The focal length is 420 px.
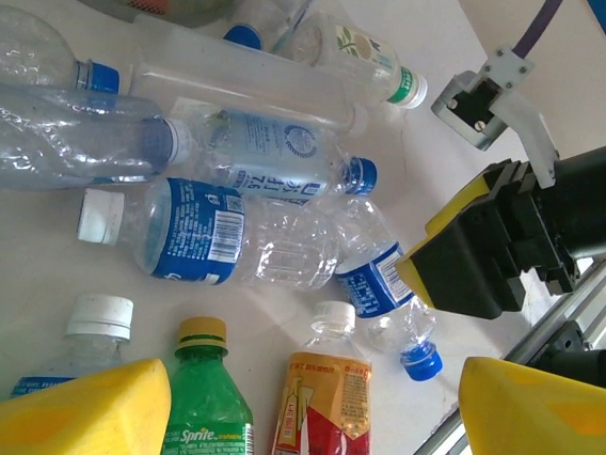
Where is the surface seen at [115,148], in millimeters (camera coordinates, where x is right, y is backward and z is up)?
(-109, -244, 46)

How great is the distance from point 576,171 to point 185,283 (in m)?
0.244

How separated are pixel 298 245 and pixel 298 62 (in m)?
0.161

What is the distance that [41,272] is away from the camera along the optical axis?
0.245 meters

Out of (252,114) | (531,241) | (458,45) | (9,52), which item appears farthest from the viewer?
(458,45)

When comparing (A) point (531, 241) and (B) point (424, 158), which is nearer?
(A) point (531, 241)

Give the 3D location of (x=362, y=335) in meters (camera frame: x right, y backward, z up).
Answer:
(0.050, -0.353, -0.091)

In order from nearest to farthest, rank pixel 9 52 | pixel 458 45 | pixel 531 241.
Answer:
pixel 531 241 < pixel 9 52 < pixel 458 45

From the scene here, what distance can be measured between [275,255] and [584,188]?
0.175 meters

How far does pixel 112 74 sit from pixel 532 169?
0.864ft

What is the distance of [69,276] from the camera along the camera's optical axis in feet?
0.827

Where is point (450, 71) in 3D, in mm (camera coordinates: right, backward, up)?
(206, -577, 217)

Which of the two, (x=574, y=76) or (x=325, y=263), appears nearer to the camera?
(x=325, y=263)

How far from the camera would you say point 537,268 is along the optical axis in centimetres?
21.7

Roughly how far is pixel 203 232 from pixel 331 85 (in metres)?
0.186

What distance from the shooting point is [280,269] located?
273mm

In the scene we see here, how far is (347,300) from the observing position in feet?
1.159

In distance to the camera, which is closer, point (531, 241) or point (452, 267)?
point (531, 241)

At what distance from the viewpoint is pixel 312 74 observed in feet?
1.138

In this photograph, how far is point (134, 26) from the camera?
0.287 metres

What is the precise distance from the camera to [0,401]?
0.218 m

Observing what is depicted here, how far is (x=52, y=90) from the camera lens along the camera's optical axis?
0.226m

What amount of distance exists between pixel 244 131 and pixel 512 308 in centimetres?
19.9
